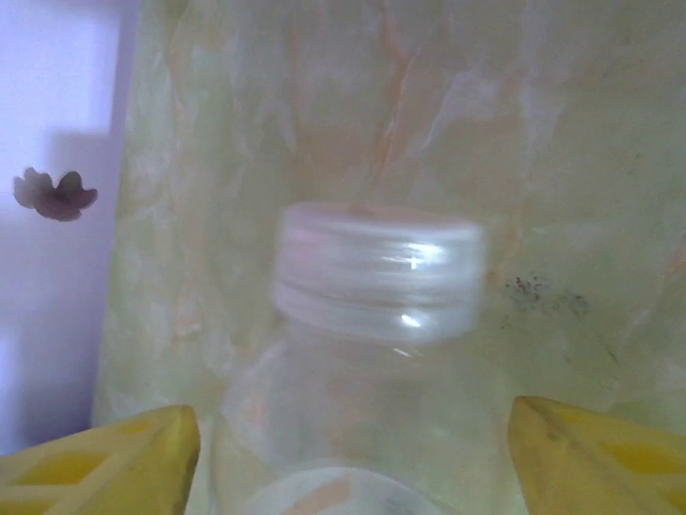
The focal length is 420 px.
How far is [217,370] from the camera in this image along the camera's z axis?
0.190 m

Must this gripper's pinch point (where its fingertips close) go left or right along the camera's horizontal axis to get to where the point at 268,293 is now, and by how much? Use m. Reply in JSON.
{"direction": "left", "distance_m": 0.032}

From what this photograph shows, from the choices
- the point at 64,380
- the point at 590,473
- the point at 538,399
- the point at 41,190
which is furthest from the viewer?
the point at 64,380

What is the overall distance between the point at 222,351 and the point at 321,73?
12.3cm

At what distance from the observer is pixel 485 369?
4.26 inches

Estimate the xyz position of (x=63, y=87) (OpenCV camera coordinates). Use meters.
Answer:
(-0.151, -0.091, 0.220)

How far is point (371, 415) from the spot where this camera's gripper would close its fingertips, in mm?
44

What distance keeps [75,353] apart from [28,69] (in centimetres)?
19.2

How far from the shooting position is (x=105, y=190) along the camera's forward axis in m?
0.256

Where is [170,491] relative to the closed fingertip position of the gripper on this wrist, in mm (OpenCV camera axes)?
(-36, 9, -12)

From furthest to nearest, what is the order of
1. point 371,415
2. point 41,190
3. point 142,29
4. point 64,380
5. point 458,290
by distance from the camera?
1. point 64,380
2. point 41,190
3. point 142,29
4. point 371,415
5. point 458,290

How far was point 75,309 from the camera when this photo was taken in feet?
0.931

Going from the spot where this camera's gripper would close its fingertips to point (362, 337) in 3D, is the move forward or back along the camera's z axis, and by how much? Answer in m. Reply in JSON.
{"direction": "forward", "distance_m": 0.040}

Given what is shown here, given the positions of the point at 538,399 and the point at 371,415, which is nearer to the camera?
the point at 538,399

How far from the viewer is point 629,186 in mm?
84

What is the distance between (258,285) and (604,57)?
129 millimetres

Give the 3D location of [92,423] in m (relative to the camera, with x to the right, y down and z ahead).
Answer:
(-0.190, 0.124, 0.310)

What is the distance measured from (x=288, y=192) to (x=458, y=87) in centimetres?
6.8

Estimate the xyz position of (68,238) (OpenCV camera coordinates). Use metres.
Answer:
(-0.174, -0.012, 0.259)

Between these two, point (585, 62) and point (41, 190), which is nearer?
point (585, 62)

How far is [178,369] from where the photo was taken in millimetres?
214

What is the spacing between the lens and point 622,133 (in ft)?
0.277

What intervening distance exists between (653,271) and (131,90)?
0.239 metres

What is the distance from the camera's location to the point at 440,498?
12.1 centimetres

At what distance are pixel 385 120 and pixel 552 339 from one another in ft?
0.240

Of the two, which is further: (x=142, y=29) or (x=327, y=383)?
(x=142, y=29)

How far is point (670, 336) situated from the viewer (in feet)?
0.271
